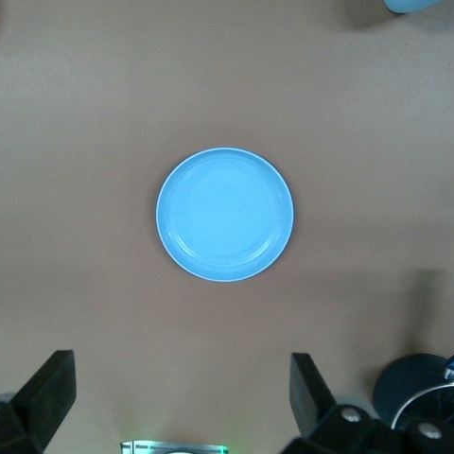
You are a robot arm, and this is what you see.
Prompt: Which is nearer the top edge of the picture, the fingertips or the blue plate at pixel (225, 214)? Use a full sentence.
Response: The blue plate at pixel (225, 214) is nearer the top of the picture than the fingertips.

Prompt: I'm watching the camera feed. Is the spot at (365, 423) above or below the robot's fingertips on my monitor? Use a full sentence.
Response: In the image, the spot at (365, 423) is below the robot's fingertips.

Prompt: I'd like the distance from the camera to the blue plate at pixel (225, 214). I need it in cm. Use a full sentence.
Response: Relative to the camera, the blue plate at pixel (225, 214) sits at a depth of 54.4 centimeters.

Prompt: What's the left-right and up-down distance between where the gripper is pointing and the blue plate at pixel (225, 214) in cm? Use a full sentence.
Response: Before approaching the blue plate at pixel (225, 214), the arm must first move 3.7 centimeters to the right and 3.6 centimeters up.

